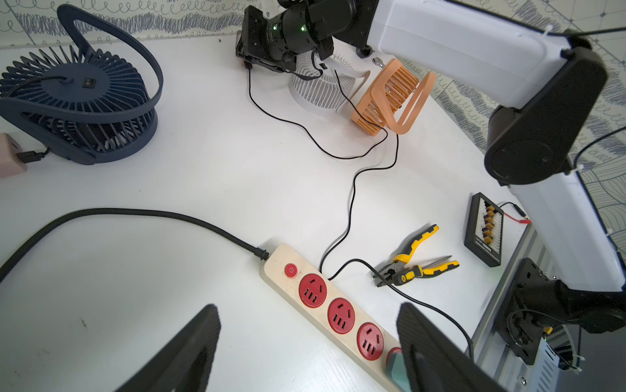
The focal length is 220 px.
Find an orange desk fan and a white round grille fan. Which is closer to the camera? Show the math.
Orange desk fan: pixel (394, 85), depth ≈ 39.1 cm
White round grille fan: pixel (318, 95), depth ≈ 43.3 cm
Compare the depths: 39.1 < 43.3
Closer to the camera: orange desk fan
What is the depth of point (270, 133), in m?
0.399
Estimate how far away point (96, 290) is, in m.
0.230
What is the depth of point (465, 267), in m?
0.410
